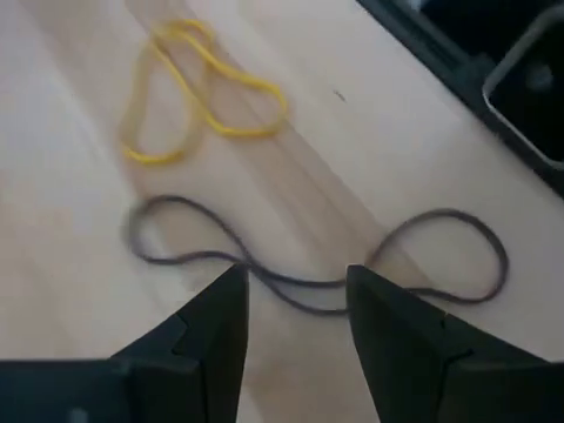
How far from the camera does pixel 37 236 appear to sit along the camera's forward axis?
144 millimetres

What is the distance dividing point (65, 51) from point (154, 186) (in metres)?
0.089

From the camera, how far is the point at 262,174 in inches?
6.16

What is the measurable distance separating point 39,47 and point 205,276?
143mm

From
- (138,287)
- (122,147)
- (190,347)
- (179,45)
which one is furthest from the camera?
(179,45)

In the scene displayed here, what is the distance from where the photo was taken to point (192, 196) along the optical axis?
0.499ft

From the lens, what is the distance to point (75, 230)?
0.146m

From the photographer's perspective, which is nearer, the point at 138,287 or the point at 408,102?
the point at 138,287

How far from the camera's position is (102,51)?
0.587ft

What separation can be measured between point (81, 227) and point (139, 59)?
0.085 m

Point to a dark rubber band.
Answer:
(437,254)

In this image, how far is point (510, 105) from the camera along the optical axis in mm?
149

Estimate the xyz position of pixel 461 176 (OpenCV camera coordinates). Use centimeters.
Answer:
(7.2, -1.4, 15.7)

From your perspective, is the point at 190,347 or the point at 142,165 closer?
the point at 190,347

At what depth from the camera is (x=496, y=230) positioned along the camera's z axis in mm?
149

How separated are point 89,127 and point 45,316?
0.081 m

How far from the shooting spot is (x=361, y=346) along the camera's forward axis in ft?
0.309

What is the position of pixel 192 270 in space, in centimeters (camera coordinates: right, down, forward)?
(-3.4, 2.2, 14.1)

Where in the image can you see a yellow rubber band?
[199,96]
